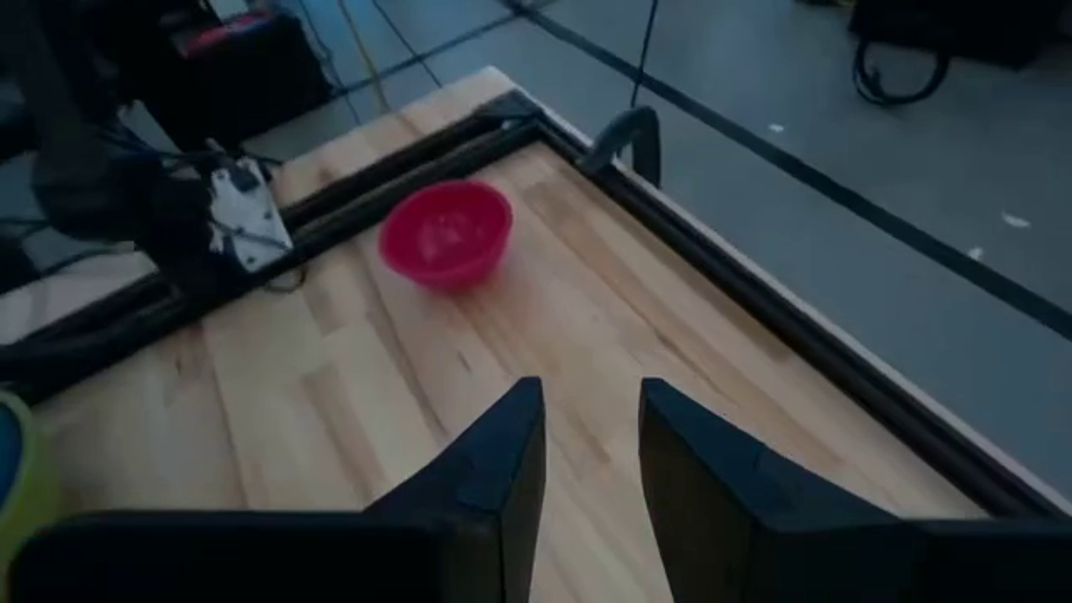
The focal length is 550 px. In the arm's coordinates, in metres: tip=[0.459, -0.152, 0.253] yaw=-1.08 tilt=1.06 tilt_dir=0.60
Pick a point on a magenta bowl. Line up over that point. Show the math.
Magenta bowl: at (448, 237)
Spot straight below the gripper: below the picture
Gap right in the picture: about -0.142 m
Gap up in the picture: about 0.309 m
Picture right, in the arm's axes = (cos(yaw), sin(yaw)) = (cos(-1.08), sin(-1.08)) = (0.471, -0.882)
Picture up, in the arm's axes = (-sin(yaw), cos(yaw)) = (0.882, 0.471)
Move = gap right * picture right + gap up * picture up = -0.142 * (0.471, -0.882) + 0.309 * (0.882, 0.471) = (0.206, 0.271) m
Target = tip + move = (0.459, -0.152) + (0.206, 0.271) = (0.665, 0.119) m
Distance to move = sqrt(0.206^2 + 0.271^2) = 0.340 m
Lined up before moving (within 0.02 m)? 0.340 >= 0.02, so no
